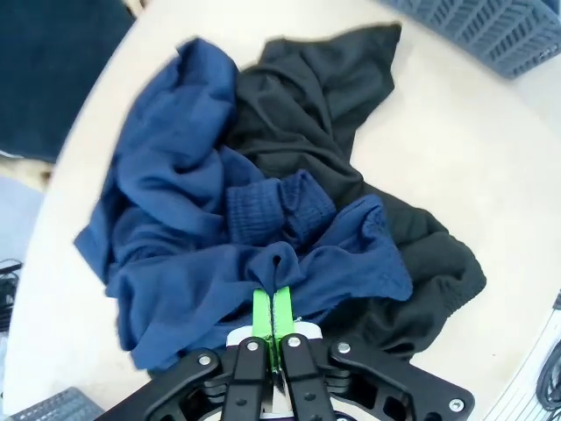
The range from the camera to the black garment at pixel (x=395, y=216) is 262mm.
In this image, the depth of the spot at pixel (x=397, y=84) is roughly 278mm.
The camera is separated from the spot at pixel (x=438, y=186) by 275mm.
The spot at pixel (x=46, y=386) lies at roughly 315mm from the camera.
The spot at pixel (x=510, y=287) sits 266mm from the camera.
